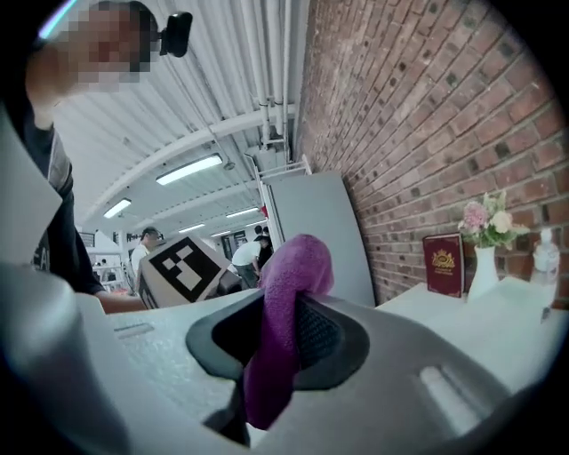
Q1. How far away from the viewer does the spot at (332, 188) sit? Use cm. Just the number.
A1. 85.0

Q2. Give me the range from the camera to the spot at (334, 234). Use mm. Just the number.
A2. 807

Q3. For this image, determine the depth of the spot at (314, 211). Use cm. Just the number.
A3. 83.1

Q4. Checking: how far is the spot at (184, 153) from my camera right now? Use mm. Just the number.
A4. 1829

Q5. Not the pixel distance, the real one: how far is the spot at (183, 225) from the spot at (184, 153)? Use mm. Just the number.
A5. 2823

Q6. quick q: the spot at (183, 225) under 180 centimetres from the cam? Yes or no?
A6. No.

